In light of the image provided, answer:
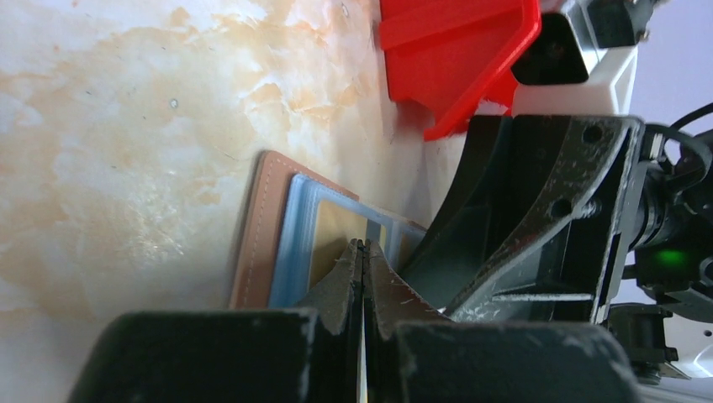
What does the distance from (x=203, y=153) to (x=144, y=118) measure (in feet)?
0.061

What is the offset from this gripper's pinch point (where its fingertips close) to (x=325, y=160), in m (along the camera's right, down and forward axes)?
(-0.016, -0.037, 0.008)

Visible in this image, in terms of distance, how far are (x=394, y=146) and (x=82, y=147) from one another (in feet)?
0.480

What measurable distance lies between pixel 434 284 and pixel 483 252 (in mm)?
32

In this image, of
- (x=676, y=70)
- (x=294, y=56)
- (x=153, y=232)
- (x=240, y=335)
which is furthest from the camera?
(x=676, y=70)

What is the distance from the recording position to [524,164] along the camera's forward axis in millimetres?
177

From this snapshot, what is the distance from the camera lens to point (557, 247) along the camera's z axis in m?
0.160

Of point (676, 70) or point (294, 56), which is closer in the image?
point (294, 56)

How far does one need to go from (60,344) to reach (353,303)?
2.67 inches

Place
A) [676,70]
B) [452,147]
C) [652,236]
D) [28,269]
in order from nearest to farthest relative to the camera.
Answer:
[28,269], [652,236], [452,147], [676,70]

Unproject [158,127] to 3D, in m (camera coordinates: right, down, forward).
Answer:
(-0.057, -0.021, 0.101)

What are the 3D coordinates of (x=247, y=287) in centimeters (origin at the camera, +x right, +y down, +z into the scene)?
(-3.9, 2.9, 12.3)

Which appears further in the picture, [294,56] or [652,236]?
[652,236]

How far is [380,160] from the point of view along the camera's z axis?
19.2 cm

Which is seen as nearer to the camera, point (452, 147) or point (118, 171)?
point (118, 171)

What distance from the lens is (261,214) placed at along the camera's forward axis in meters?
0.129

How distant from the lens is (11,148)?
0.077m

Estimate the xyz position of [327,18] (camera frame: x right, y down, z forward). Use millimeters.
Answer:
(-16, -81, 161)

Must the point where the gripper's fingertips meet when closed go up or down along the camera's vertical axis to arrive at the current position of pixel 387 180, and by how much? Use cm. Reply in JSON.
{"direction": "up", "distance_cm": 3.0}

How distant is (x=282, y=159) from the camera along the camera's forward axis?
13.7 cm

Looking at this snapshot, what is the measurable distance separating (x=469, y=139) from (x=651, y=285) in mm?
164

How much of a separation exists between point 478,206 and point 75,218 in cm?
16.0

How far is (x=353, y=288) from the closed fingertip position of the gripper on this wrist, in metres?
0.053

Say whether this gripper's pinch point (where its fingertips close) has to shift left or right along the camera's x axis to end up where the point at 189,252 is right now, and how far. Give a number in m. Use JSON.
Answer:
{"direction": "left", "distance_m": 0.051}

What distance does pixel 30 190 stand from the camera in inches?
3.11

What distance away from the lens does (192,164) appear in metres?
0.109

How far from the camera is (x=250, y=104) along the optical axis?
0.414ft
